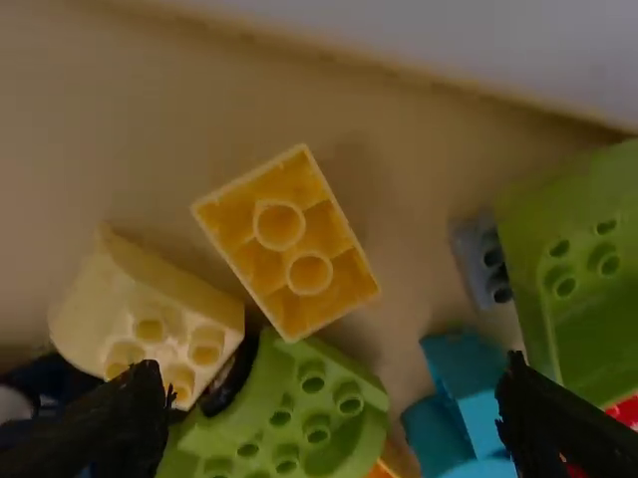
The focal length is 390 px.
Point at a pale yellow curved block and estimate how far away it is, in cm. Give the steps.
Pixel: (149, 318)
Opposite edges: (71, 285), (219, 368)
Size in pixels = sqrt((219 - 71)**2 + (368 - 285)**2) = 170 px
Real size ~ 4.9 cm
Depth = focal length * real size / size in pixels = 390 * 4.9 / 170 = 11.2 cm
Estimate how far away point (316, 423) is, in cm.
13.0
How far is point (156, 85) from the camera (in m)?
0.103
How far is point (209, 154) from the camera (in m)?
0.113
